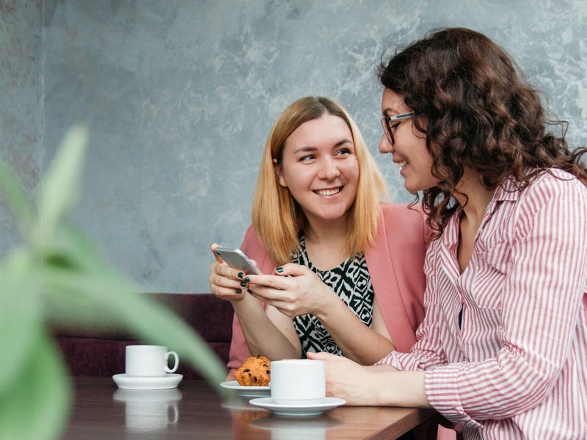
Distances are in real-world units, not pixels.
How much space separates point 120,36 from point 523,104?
230 centimetres

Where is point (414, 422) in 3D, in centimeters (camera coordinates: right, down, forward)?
(18, 31, 114)

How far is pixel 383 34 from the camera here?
9.16 feet

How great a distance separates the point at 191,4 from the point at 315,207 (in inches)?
63.0

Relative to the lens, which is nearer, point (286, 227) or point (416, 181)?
point (416, 181)

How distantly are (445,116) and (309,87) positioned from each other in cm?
164

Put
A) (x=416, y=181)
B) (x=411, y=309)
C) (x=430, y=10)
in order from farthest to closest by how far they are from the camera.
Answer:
1. (x=430, y=10)
2. (x=411, y=309)
3. (x=416, y=181)

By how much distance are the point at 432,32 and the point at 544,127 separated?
0.29 metres

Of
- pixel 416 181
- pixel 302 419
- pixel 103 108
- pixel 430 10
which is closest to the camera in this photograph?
pixel 302 419

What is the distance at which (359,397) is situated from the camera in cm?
118

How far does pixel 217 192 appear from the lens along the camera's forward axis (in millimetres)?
3053

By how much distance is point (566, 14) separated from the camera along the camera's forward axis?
8.29 feet

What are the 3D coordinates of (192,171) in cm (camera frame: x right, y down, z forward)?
(-42, -20, 310)

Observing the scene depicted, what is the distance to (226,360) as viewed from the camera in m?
2.36

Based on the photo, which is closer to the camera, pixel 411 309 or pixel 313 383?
pixel 313 383

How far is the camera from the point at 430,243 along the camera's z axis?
66.3 inches

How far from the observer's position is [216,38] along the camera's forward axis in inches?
121

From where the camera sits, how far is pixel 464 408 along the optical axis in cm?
116

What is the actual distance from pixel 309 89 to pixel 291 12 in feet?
1.04

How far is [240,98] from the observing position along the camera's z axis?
3.02 meters

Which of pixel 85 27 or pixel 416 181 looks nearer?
pixel 416 181

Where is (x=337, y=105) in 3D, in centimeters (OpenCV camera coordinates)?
(12, -31, 200)

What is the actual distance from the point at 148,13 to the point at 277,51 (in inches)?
24.8
